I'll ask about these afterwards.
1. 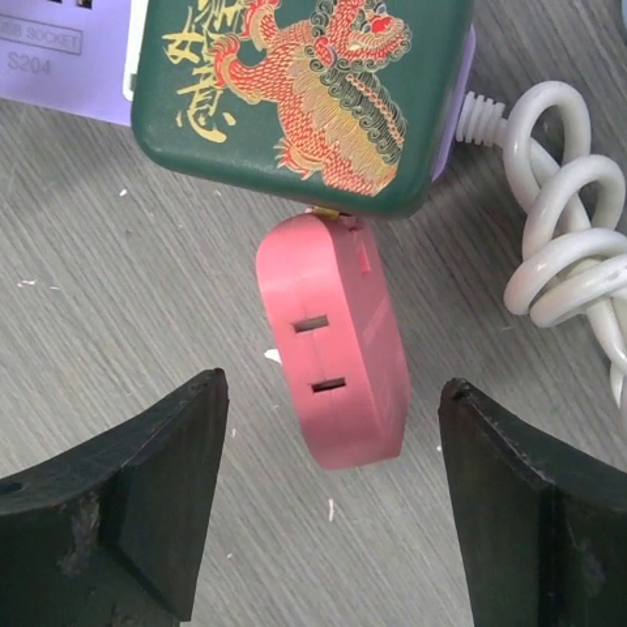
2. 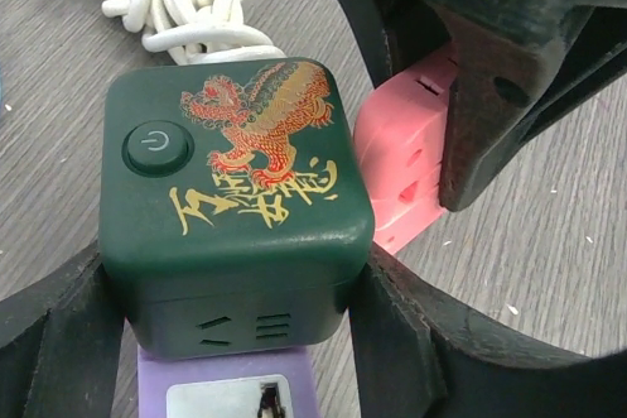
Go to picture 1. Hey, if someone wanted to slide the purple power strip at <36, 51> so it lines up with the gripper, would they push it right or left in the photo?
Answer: Right
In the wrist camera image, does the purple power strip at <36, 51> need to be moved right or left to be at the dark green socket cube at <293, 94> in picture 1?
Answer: Right
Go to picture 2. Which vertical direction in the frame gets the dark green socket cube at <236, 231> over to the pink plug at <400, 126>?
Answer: Up
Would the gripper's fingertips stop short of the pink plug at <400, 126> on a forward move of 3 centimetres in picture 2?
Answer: No
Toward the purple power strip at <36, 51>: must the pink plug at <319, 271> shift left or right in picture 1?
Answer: Left
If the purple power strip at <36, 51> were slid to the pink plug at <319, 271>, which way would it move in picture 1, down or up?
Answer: Down
